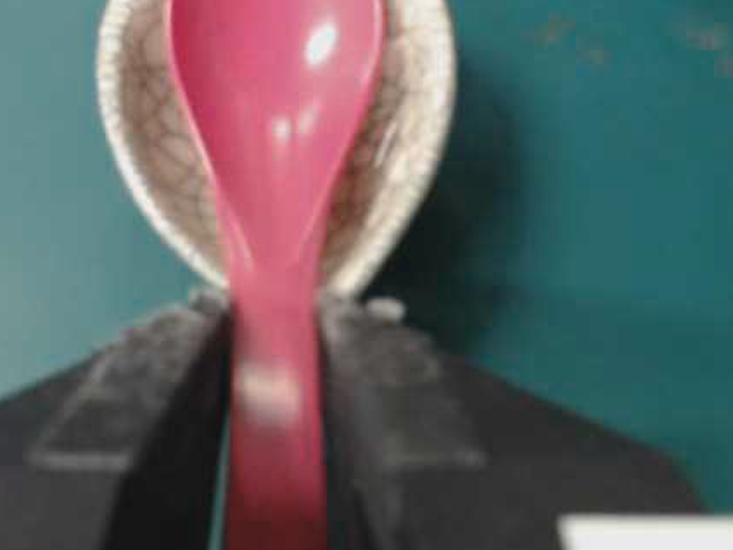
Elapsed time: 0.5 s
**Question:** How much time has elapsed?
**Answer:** 0.5 s

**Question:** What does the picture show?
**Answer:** A gripper's dark jaws are around the handle of a pink spoon, which is over a pale, crackle-patterned dish on a teal surface.

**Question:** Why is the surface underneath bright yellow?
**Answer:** It isn't yellow; it's teal.

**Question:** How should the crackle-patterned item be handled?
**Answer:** Handle it gently and avoid knocking or dropping it, as it may be breakable.

**Question:** How far is the surface at (118, 2) from me, looking through this camera?
**Answer:** 194 mm.

**Question:** The surface at (87, 56) and the surface at (196, 42): which is further from the camera?
**Answer:** The surface at (87, 56).

**Question:** Say which is nearer to the lens: the surface at (21, 237) or the point at (274, 428).
**Answer:** The point at (274, 428).

